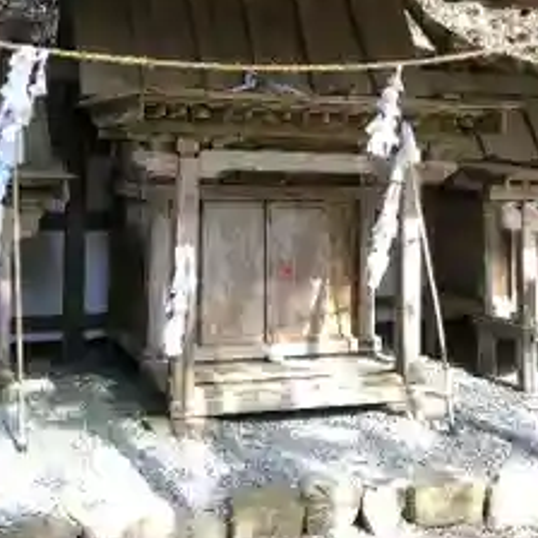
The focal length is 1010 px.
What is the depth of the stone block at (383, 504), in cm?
616.0
